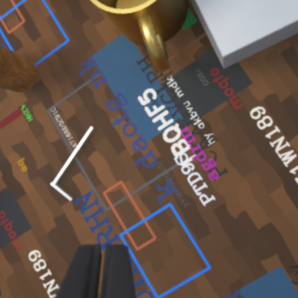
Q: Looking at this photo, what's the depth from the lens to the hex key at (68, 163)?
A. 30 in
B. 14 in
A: B
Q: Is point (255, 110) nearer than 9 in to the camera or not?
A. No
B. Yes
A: A
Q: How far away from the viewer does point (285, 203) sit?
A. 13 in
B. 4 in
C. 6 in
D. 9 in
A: A
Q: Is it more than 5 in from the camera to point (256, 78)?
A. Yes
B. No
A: A
